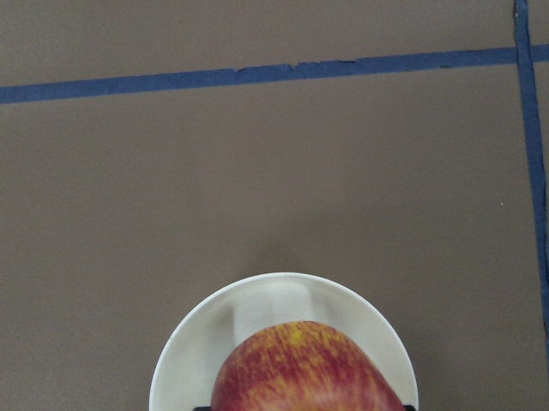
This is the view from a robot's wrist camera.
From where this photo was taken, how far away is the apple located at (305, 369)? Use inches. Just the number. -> 6.2
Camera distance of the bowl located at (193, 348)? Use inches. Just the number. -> 8.3
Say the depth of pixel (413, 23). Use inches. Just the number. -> 9.1
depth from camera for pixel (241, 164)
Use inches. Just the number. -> 9.1
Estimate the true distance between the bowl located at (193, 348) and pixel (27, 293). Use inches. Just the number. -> 4.1
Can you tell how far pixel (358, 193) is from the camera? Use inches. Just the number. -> 9.1
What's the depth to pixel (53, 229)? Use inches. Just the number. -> 9.1
